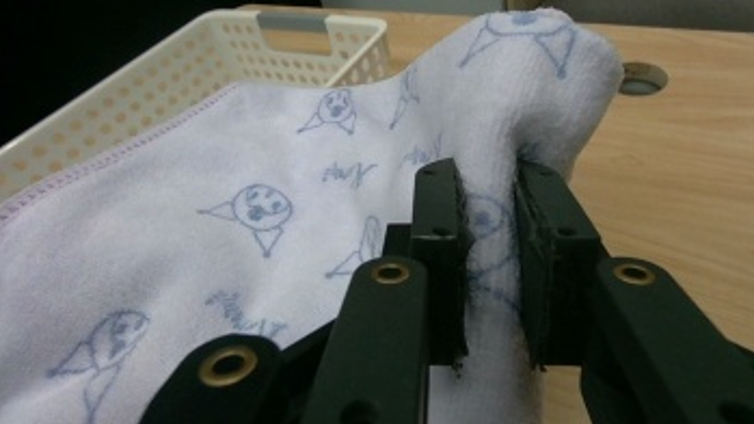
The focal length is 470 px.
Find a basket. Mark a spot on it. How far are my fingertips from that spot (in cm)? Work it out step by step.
Where the fingertips would meet: at (479, 195), depth ≈ 11.2 cm
Basket: at (199, 61), depth ≈ 43.7 cm
Ahead = object depth - fingertip depth = 43.7 - 11.2 = 32.5 cm
Right of the fingertips ≈ -23.5 cm
Down from the fingertips ≈ -10.6 cm
Straight-line distance = √(ahead² + right² + down²) = √(32.5² + (-23.5)² + (-10.6)²) = 41.5 cm
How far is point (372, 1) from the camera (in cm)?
161.7
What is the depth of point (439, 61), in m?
0.117
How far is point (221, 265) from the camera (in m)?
0.115
